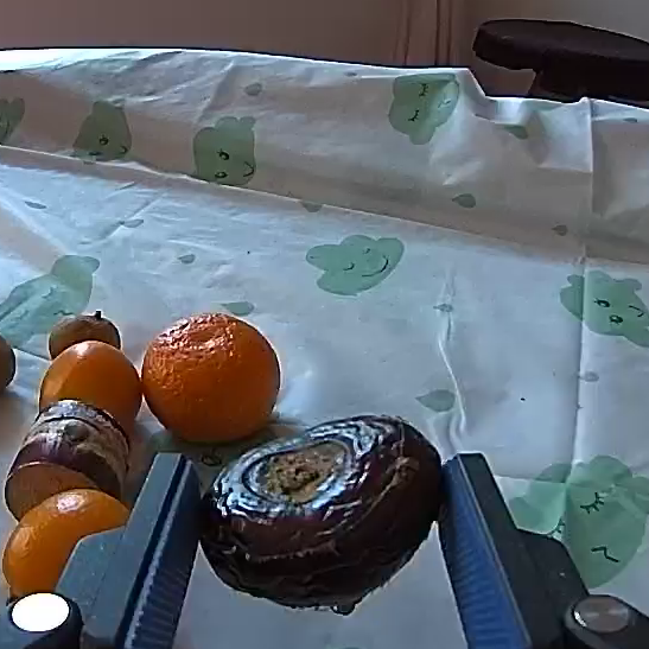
Please say whether the large orange mandarin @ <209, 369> is too wide for gripper fingers that open to 0.8 inches. (Y/N)
Y
So to get the large orange mandarin to the dark brown wrinkled round fruit @ <315, 519>, are we moving it closer to the camera or farther from the camera?
closer
Does the width of the dark brown wrinkled round fruit @ <315, 519> fall short of 3.1 inches? (Y/N)
Y
Is the dark brown wrinkled round fruit @ <315, 519> to the right of the large orange mandarin or to the left of it, in the image?
right
